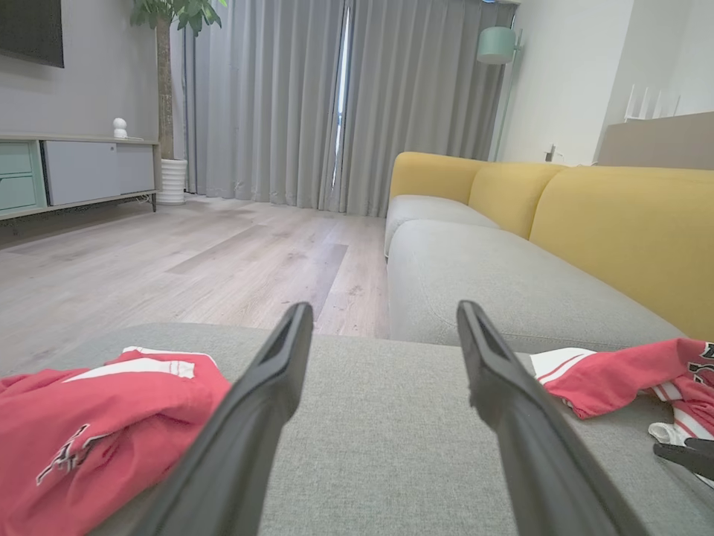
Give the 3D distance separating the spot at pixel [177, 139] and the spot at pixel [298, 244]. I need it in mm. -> Just about 2063mm.
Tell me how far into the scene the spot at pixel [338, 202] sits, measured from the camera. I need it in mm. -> Close to 3692mm.
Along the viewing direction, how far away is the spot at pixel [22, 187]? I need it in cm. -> The spot at pixel [22, 187] sits about 171.6cm away.
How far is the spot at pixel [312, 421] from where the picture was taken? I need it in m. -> The depth is 0.295m.
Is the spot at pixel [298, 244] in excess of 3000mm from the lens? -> no
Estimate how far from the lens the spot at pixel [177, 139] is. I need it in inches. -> 138.8in.
